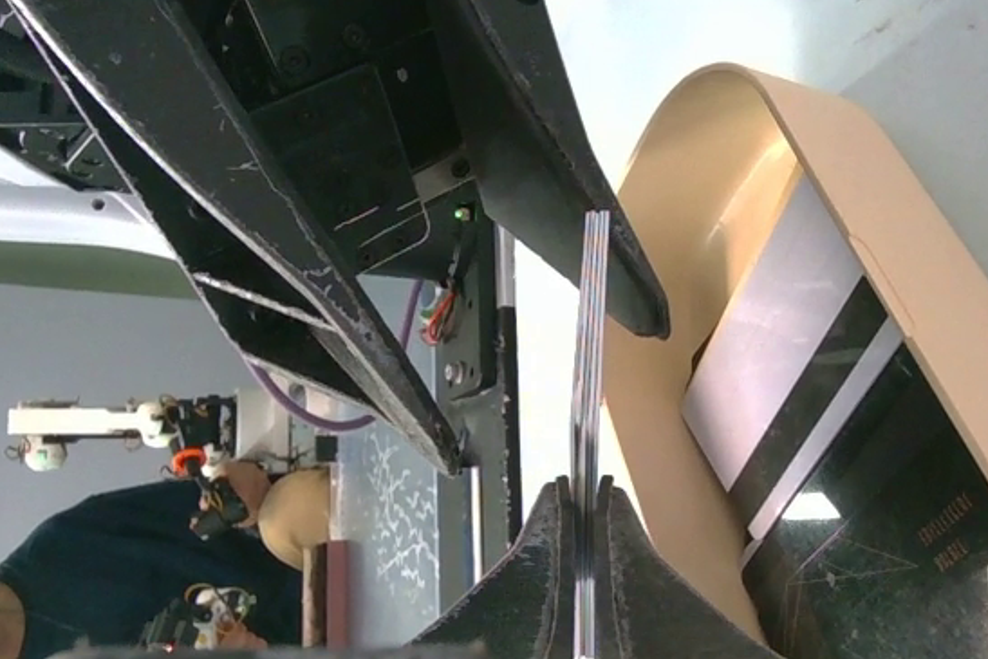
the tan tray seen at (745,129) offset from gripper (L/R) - right: 0.044 metres
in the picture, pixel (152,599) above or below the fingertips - below
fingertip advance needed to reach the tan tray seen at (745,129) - 0.118 metres
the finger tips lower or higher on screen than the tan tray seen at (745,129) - lower
